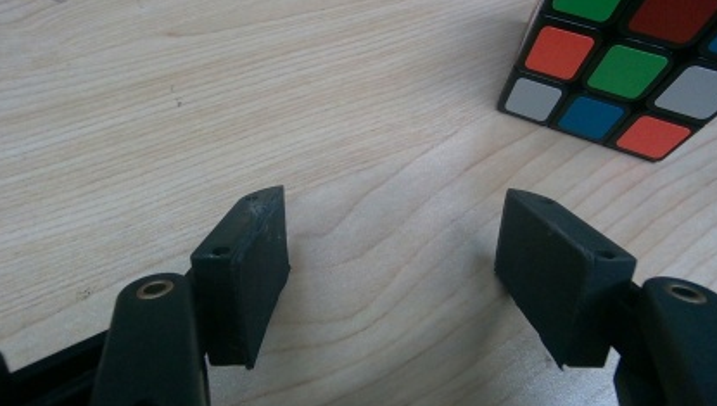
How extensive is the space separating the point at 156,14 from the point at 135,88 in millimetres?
44

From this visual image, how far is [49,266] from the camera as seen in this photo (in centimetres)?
10.4

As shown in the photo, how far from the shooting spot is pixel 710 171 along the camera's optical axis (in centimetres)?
12.1

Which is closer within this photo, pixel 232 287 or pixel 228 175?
pixel 232 287

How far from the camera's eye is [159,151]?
12.4 cm

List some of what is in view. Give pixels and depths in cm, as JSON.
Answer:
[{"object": "cube", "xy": [622, 69], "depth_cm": 10.2}]

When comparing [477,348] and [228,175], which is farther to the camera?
[228,175]

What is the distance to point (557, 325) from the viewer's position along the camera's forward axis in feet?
0.231

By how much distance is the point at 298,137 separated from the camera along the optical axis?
12.7cm

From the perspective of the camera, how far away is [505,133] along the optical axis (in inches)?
5.04

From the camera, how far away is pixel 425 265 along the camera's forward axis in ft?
0.345

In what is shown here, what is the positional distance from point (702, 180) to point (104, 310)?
0.599 ft

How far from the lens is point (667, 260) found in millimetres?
106

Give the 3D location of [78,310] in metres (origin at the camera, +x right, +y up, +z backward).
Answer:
(-0.074, -0.028, -0.098)

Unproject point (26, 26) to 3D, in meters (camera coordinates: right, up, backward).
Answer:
(-0.136, 0.073, -0.154)

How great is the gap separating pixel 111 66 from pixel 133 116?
3.0 centimetres

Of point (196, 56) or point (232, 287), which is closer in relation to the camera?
point (232, 287)

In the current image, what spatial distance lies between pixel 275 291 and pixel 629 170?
0.386 feet
